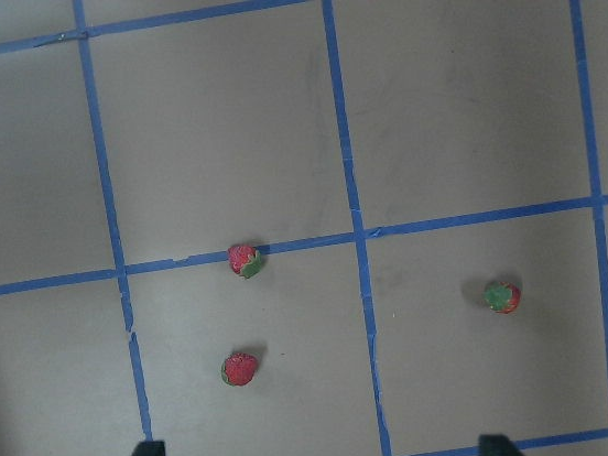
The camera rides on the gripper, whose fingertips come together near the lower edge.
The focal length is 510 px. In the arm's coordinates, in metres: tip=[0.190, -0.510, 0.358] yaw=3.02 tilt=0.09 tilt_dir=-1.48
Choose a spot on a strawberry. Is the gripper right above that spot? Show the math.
Strawberry: at (246, 259)
Where the gripper would land: (303, 315)
Gap right in the picture: about -0.054 m
Gap up in the picture: about 0.059 m
Picture right, in the arm's axes = (cos(yaw), sin(yaw)) = (cos(3.02), sin(3.02)) = (-0.993, 0.121)
Picture up, in the arm's axes = (-sin(yaw), cos(yaw)) = (-0.121, -0.993)
Move = gap right * picture right + gap up * picture up = -0.054 * (-0.993, 0.121) + 0.059 * (-0.121, -0.993) = (0.046, -0.065) m
Goal = tip + move = (0.190, -0.510) + (0.046, -0.065) = (0.236, -0.575) m
Distance to move = sqrt(0.046^2 + (-0.065)^2) = 0.080 m
Lined up (within 0.02 m)? 0.080 >= 0.02, so no
